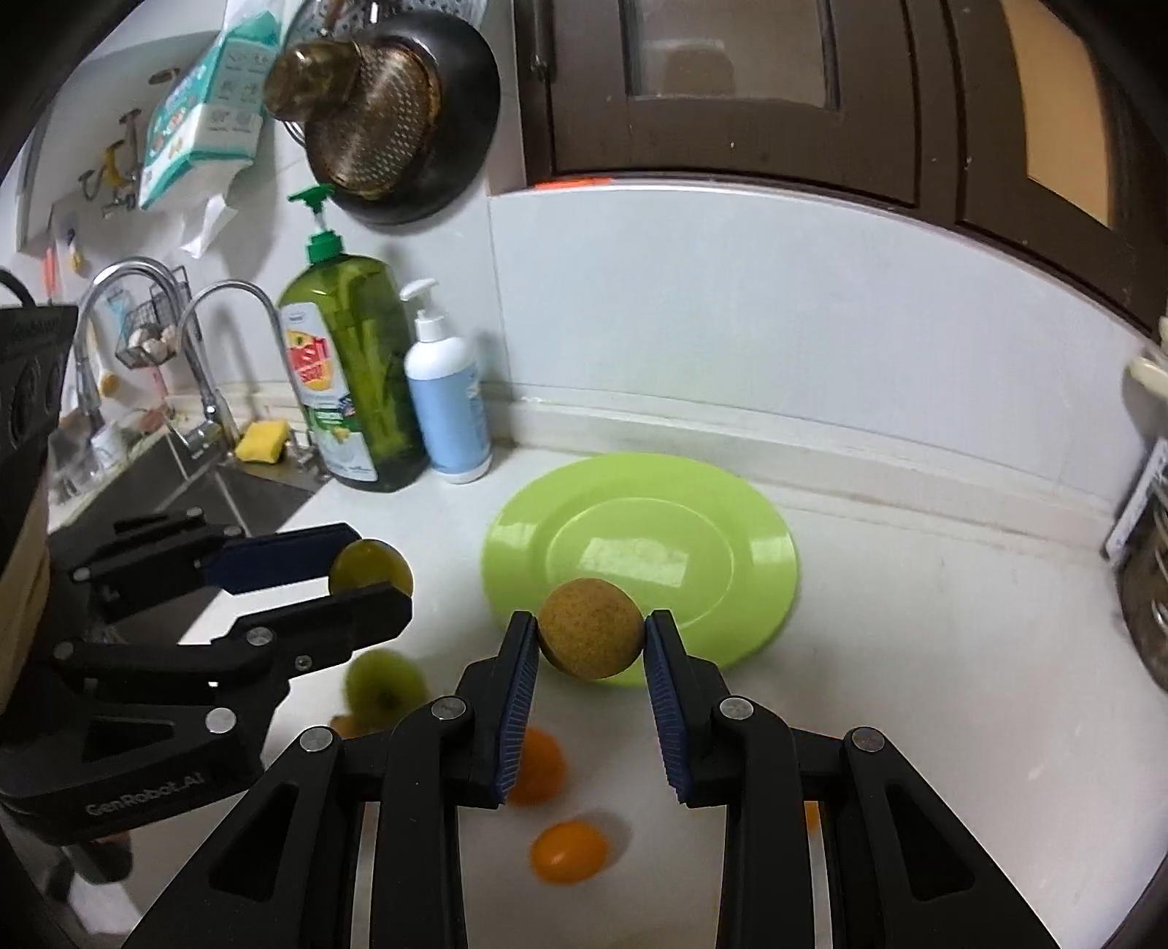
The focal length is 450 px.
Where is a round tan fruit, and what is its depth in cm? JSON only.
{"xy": [592, 637], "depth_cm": 10.9}
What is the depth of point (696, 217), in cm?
28.2
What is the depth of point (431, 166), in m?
0.275
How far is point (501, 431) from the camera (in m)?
0.454
